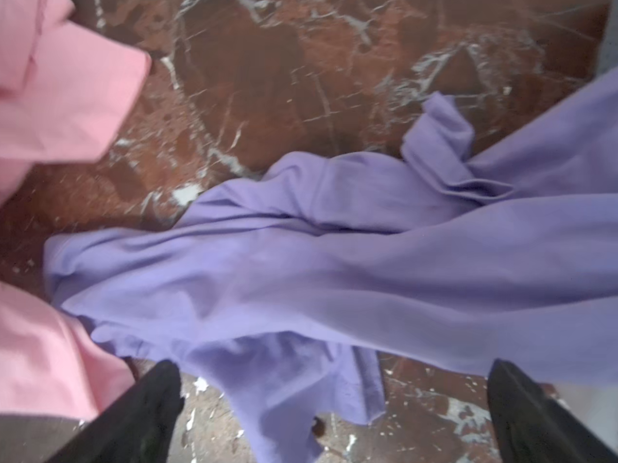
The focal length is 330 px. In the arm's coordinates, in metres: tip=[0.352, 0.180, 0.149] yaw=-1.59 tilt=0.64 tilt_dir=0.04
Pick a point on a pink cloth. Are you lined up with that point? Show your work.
Pink cloth: pixel (4, 90)
Going straight down, the gripper lands at: (331, 331)
Error right in the image ≈ -0.252 m
Error up in the image ≈ 0.146 m
Image right, in the arm's axes = (cos(yaw), sin(yaw)) = (cos(-1.59), sin(-1.59)) = (-0.019, -1.000)
Image up, in the arm's axes = (-sin(yaw), cos(yaw)) = (1.000, -0.019)
Move = error right * image right + error up * image up = -0.252 * (-0.019, -1.000) + 0.146 * (1.000, -0.019) = (0.151, 0.249) m
Target = tip + move = (0.352, 0.180) + (0.151, 0.249) = (0.503, 0.429) m
Length of the move = sqrt(0.151^2 + 0.249^2) = 0.291 m
Lined up (within 0.02 m)? 0.291 >= 0.02, so no
